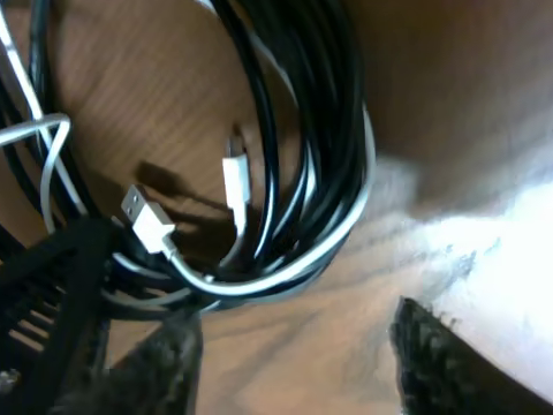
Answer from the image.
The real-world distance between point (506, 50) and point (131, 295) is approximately 15.8 centimeters.
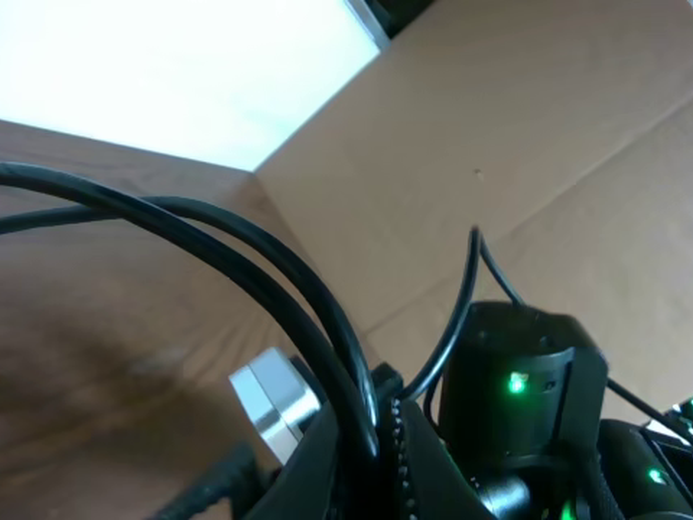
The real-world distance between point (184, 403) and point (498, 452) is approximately 35.7 centimeters.
